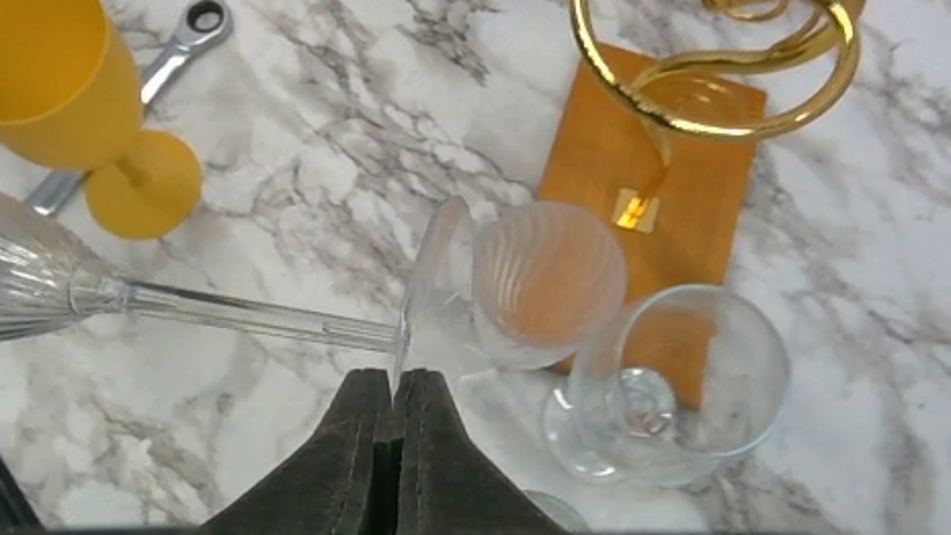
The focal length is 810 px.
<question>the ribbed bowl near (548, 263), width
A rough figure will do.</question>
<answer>0.05 meters.</answer>
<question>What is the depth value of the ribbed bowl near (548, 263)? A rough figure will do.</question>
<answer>0.30 meters.</answer>
